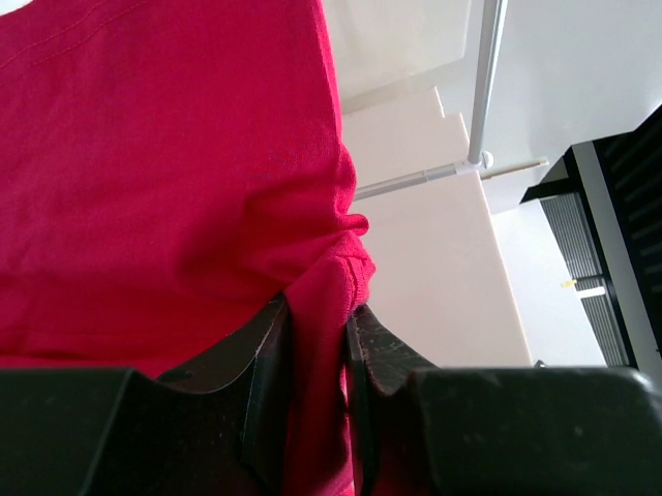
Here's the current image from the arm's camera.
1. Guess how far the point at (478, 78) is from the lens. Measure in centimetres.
46.5
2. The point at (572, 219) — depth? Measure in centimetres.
353.9
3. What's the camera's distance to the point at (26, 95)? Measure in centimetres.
18.9
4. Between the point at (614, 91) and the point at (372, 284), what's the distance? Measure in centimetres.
93.4
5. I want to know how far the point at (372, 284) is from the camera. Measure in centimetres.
84.2
